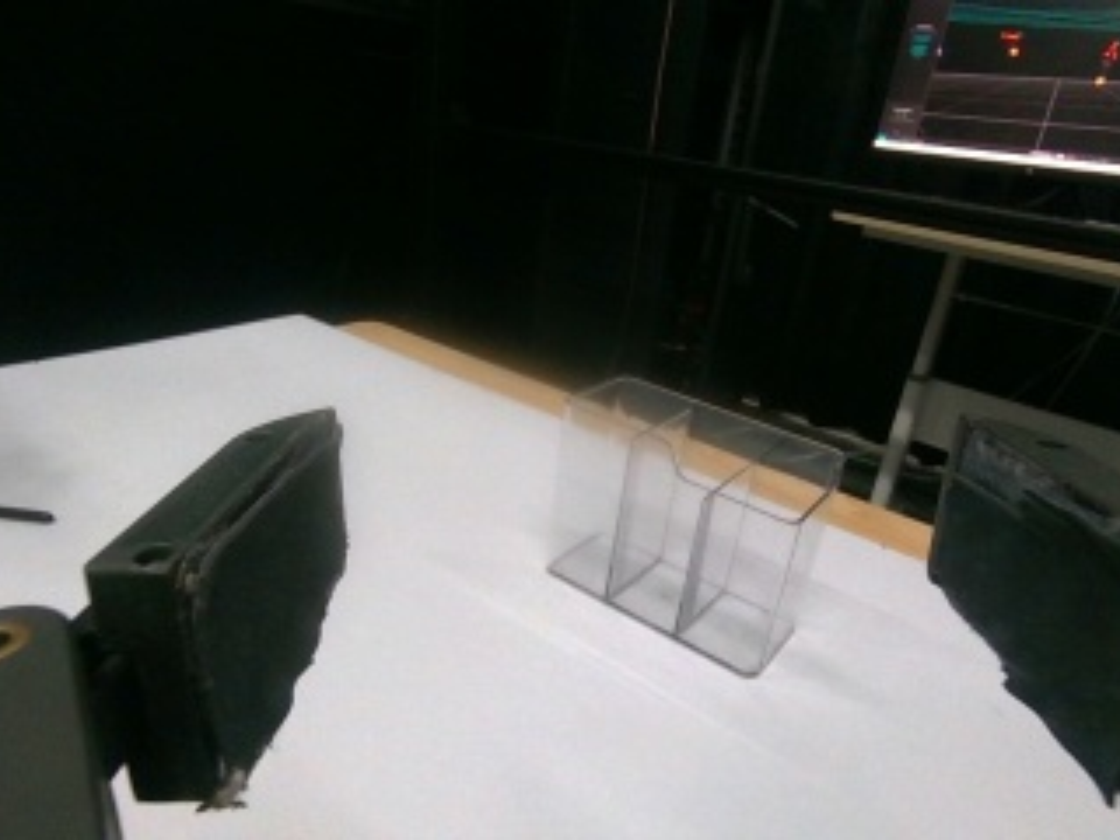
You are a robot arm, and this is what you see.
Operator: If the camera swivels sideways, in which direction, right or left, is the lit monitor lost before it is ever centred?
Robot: Left.
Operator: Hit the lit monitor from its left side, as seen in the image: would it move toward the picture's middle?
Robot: No.
